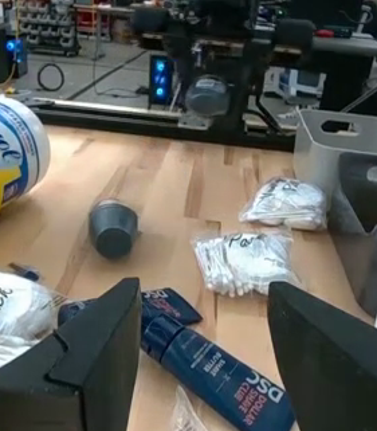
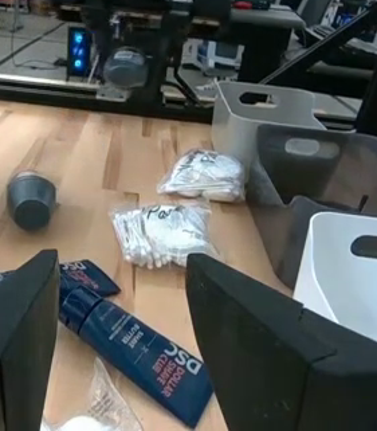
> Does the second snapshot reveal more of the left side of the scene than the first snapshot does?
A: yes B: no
B
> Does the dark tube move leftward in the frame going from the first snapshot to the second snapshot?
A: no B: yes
B
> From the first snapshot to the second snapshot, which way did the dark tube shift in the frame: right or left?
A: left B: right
A
